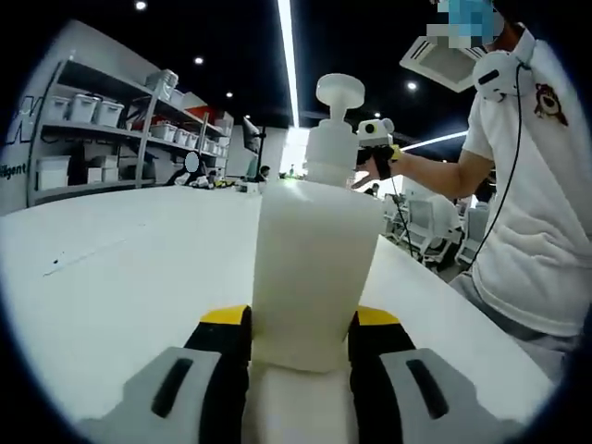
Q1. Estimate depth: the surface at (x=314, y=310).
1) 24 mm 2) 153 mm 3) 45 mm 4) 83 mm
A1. 4) 83 mm

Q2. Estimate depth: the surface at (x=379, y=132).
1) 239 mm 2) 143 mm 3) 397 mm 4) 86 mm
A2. 3) 397 mm

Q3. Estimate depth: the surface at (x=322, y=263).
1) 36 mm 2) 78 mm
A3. 2) 78 mm

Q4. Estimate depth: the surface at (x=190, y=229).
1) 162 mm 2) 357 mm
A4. 2) 357 mm

